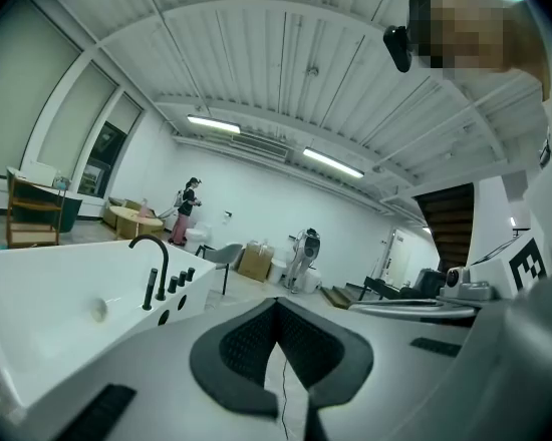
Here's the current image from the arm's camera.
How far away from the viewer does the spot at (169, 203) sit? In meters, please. 3.54 metres
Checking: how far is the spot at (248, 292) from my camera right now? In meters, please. 2.19 metres
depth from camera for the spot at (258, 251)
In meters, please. 2.86 metres
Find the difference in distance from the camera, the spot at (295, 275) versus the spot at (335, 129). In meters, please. 0.86 metres
